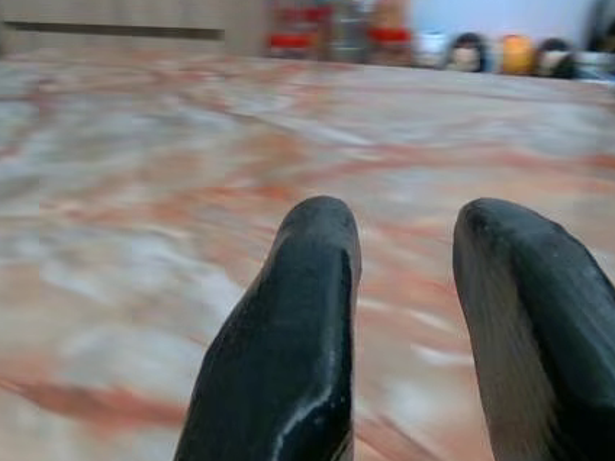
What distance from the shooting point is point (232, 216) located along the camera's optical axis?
1.204 feet

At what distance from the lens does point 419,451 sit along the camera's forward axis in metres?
0.195

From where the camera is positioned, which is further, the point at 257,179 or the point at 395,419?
the point at 257,179

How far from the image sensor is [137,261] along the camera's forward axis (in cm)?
30.9

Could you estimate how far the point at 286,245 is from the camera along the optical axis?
7.8 cm

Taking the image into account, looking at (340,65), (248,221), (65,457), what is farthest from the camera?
(340,65)

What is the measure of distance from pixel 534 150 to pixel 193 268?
1.067 ft

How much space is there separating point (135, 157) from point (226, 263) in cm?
19.9

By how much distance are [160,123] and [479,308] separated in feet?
1.687

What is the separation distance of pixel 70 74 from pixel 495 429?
0.854 m

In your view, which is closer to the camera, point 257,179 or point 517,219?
point 517,219

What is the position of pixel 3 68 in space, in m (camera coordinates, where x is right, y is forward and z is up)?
(-0.422, 0.819, 0.224)

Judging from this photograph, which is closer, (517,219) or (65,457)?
(517,219)

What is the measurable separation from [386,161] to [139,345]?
0.278 metres

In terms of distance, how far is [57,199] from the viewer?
385mm

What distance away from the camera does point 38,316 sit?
261 mm

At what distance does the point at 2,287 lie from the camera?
283 mm

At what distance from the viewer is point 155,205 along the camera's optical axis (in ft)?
1.251

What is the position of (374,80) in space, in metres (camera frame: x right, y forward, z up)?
(0.096, 0.825, 0.211)

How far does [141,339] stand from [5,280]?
3.68 inches

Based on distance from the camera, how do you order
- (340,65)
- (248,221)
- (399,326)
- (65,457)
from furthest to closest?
1. (340,65)
2. (248,221)
3. (399,326)
4. (65,457)

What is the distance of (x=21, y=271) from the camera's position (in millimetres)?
298

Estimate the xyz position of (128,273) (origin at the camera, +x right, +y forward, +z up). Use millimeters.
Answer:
(-91, 297, -22)
